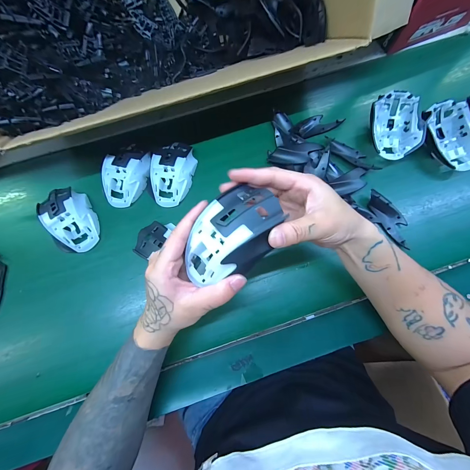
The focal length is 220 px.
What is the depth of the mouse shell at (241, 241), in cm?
21.4
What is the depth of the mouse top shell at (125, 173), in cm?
36.5
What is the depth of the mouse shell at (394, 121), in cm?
36.6
